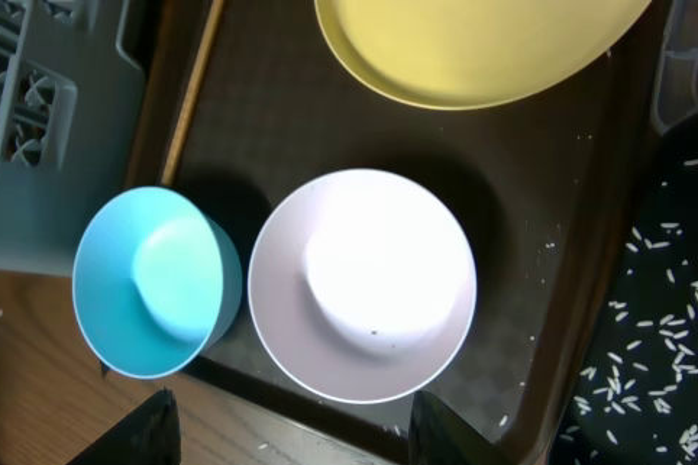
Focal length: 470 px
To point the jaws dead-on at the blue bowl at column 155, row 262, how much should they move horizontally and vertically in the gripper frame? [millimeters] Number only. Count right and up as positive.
[-99, -75]
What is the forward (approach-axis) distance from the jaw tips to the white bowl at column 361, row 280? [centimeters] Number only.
18.0
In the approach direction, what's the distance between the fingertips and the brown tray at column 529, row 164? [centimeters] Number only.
18.2
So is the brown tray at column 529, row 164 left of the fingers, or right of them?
right
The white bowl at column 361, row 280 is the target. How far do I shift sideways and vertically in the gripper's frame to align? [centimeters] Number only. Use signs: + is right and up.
[+4.2, -5.8]
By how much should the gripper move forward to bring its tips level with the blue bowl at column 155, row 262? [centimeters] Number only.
24.1
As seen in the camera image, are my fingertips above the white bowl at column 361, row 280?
no
